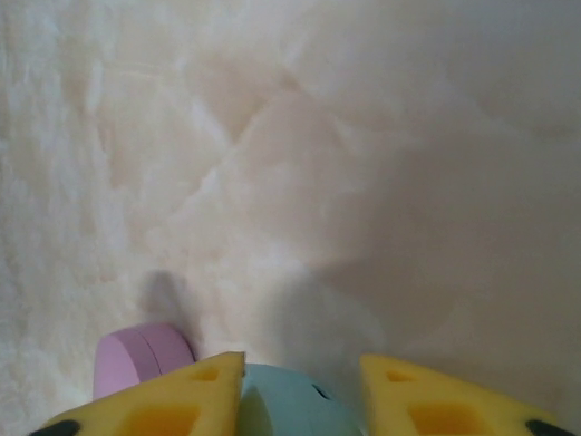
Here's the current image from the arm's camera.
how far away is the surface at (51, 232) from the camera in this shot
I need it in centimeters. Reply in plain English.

That's 26.6 centimeters.

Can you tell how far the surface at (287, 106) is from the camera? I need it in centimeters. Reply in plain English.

Depth: 12.3 centimeters.

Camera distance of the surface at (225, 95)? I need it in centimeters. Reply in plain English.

14.1 centimeters, roughly.

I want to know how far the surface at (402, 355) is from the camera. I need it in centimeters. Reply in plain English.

I'd estimate 10.5 centimeters.

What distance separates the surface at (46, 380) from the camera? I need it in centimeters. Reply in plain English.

30.3 centimeters or so.

